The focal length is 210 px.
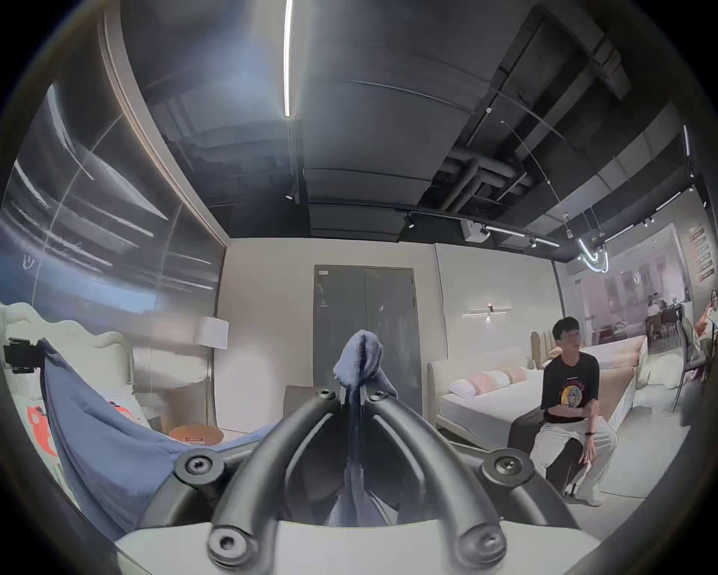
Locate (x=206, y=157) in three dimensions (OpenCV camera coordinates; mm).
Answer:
(-2111, -1812, 2061)

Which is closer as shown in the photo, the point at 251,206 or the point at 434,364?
the point at 434,364

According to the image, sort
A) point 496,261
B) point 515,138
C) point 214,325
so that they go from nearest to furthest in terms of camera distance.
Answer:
1. point 214,325
2. point 515,138
3. point 496,261

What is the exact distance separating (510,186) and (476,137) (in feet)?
3.140

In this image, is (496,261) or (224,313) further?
(496,261)

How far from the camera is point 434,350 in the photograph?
282.6cm

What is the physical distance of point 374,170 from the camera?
1854mm

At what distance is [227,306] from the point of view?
254.6 centimetres

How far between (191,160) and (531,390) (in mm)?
5395

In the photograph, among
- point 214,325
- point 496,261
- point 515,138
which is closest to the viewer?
point 214,325

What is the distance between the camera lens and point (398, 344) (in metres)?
2.783

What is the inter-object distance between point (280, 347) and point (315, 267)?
3.867 ft

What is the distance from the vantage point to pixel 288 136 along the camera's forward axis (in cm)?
136.8

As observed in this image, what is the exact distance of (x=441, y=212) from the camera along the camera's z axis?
247.0 cm

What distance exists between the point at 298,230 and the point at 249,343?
1.744 m

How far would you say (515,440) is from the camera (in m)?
1.041

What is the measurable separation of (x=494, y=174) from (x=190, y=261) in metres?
4.456

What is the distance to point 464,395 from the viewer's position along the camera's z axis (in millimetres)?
2109

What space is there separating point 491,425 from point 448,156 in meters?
3.181

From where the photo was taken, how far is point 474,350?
2.878 m

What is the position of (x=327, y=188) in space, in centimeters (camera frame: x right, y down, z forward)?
(-33.5, -107.0, 209.6)

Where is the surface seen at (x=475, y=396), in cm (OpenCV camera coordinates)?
(138.1, 127.0, 206.6)

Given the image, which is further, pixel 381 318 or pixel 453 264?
pixel 453 264
